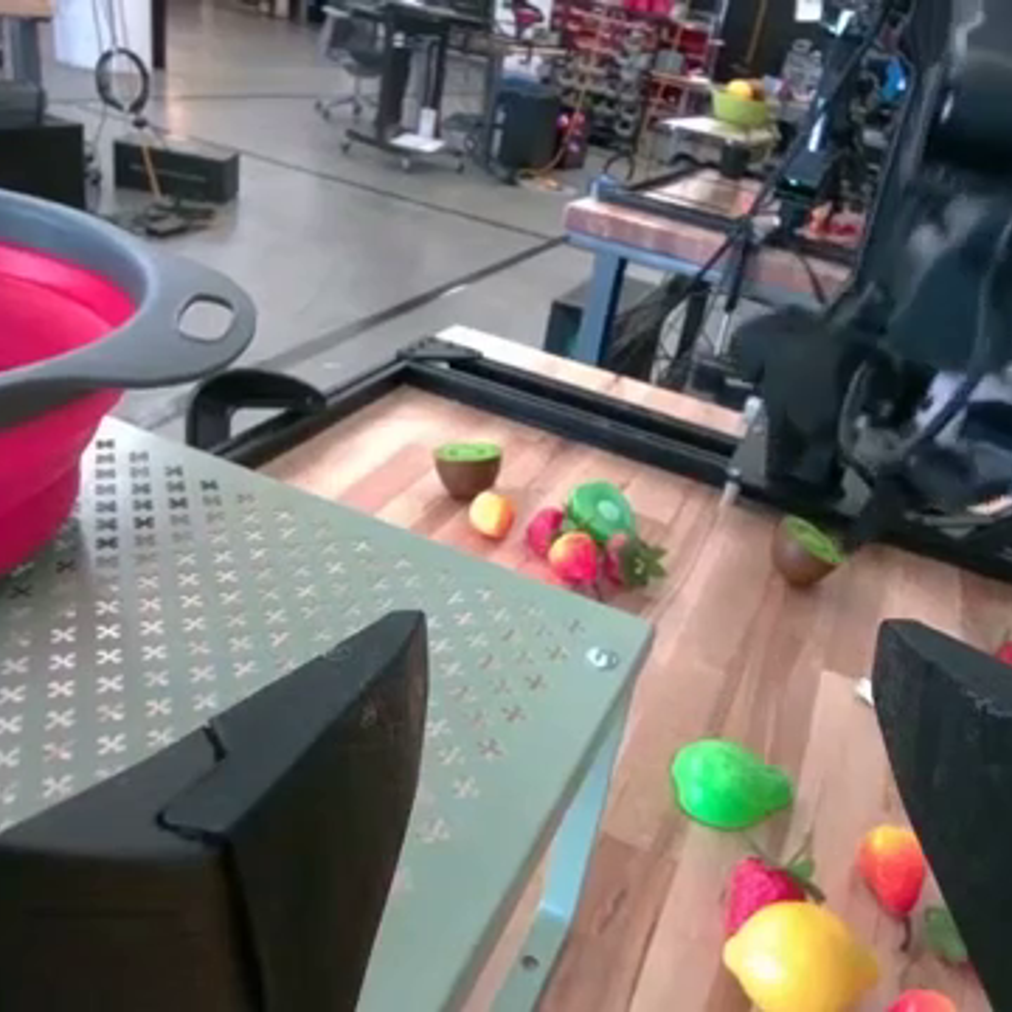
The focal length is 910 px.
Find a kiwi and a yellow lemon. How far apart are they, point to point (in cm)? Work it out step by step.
Kiwi: pixel (808, 552), depth: about 63.0 cm
Yellow lemon: pixel (802, 968), depth: about 33.5 cm
Difference in the image plane: about 16.2 cm
Depth difference = 63.0 - 33.5 = 29.5 cm
Straight-line distance = sqrt(difference in the image plane^2 + depth difference^2) = sqrt(16.2^2 + 29.5^2) = 33.7 cm
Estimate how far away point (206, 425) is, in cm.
67.0
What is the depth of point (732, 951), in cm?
34.8
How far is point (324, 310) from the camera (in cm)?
353.2
